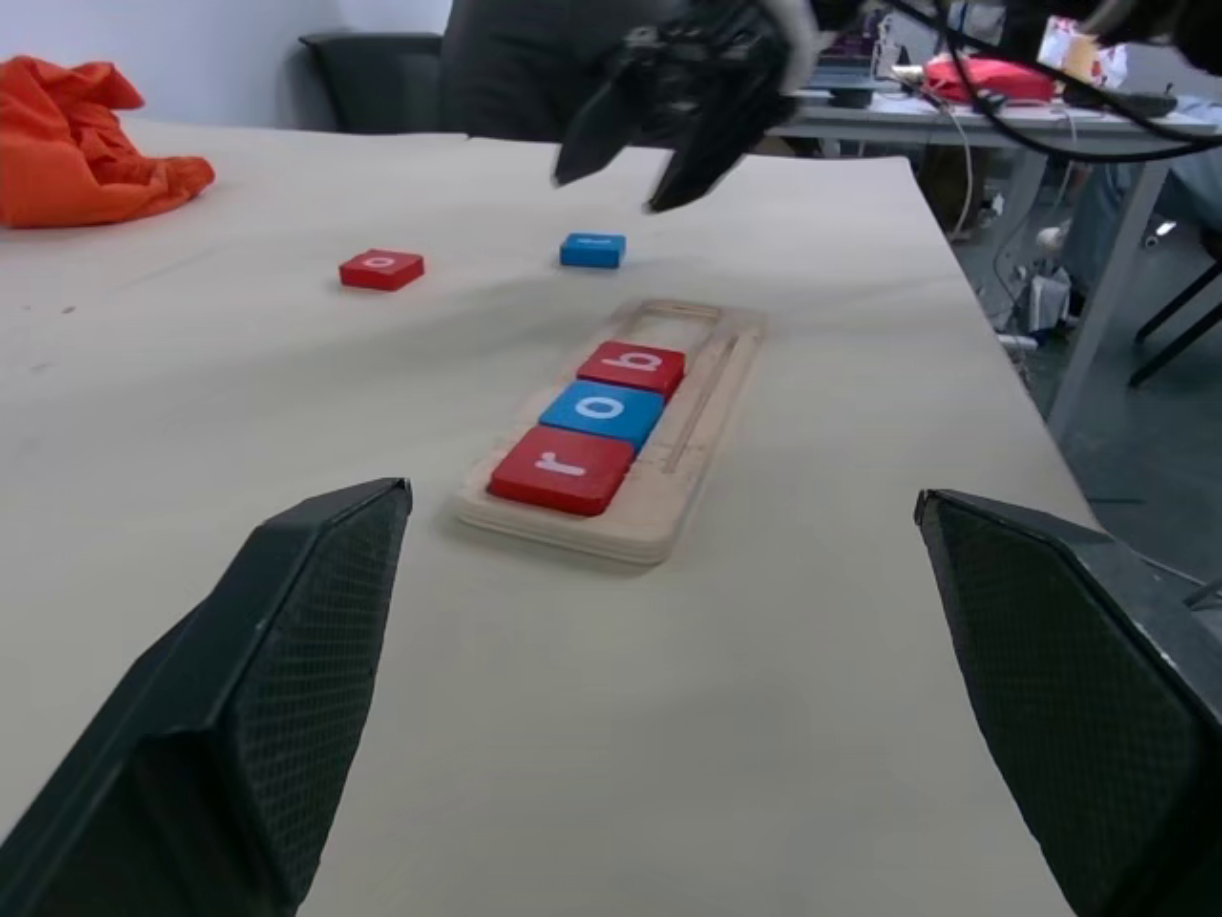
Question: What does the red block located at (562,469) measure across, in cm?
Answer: 3.4

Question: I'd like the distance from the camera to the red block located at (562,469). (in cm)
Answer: 20.9

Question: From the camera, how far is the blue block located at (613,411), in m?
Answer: 0.237

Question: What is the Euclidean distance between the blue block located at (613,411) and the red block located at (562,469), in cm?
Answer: 3.7

